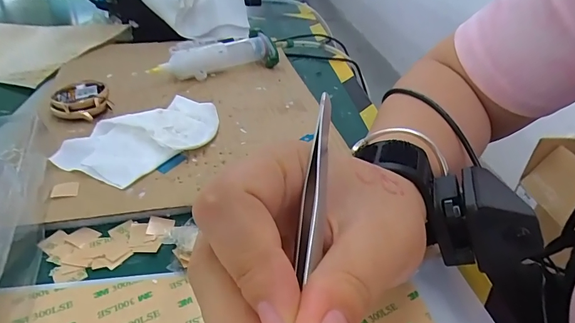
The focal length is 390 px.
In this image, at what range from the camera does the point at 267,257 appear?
103 mm

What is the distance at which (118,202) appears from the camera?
0.247m

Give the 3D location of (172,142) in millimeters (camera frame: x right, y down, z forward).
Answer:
(-85, -14, 289)

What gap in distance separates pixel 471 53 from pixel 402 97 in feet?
0.207

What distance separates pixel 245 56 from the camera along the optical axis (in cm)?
44.2

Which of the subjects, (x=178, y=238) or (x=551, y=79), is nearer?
(x=178, y=238)

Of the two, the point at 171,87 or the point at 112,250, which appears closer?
the point at 112,250

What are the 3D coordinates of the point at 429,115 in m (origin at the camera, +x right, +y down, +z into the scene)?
(0.097, -0.031, 0.265)

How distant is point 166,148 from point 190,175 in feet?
0.099

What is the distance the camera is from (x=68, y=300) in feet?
0.651

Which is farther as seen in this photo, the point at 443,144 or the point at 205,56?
the point at 205,56

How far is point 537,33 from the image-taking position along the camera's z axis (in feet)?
0.819

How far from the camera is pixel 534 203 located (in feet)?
3.330

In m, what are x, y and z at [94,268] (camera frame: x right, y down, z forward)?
(-0.106, 0.059, 0.216)

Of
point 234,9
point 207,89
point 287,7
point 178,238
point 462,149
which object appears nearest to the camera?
point 178,238

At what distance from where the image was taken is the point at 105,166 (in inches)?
10.73

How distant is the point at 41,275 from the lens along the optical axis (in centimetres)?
21.0

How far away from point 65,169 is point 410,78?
267mm

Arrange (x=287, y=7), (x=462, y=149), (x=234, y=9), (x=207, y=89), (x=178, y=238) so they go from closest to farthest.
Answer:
(x=178, y=238) → (x=462, y=149) → (x=207, y=89) → (x=234, y=9) → (x=287, y=7)

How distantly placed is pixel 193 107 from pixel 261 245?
25.3 centimetres

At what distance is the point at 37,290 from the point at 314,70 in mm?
381

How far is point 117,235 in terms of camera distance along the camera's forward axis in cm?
23.7

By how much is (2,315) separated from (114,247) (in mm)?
59
